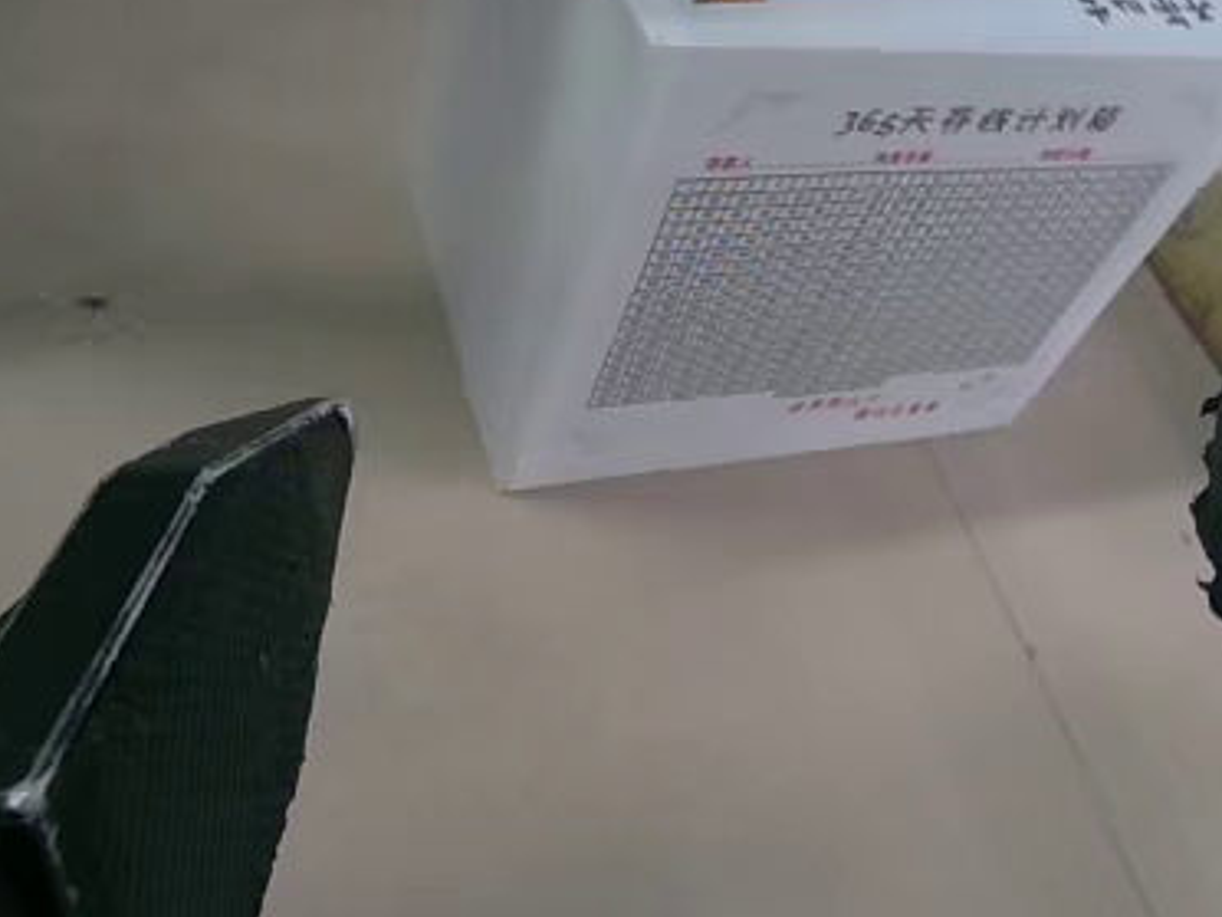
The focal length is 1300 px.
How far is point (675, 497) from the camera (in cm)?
33.3
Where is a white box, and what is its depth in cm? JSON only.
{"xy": [826, 215], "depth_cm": 29.3}
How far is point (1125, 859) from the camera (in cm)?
31.0
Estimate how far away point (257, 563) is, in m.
0.081
